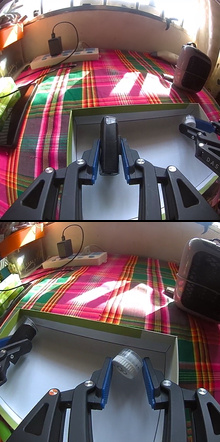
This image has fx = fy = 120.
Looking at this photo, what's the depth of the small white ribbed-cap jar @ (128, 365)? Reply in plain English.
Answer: It's about 103 mm away.
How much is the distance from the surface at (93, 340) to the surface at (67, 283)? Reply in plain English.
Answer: 185 mm
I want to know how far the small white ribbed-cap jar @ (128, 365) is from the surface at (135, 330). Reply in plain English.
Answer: Roughly 37 mm.
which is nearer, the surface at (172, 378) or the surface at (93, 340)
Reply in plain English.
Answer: The closer one is the surface at (172, 378).
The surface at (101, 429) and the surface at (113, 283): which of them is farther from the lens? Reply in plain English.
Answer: The surface at (113, 283) sits farther back.
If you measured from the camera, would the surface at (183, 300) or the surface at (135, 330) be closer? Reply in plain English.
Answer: The surface at (135, 330) is closer.
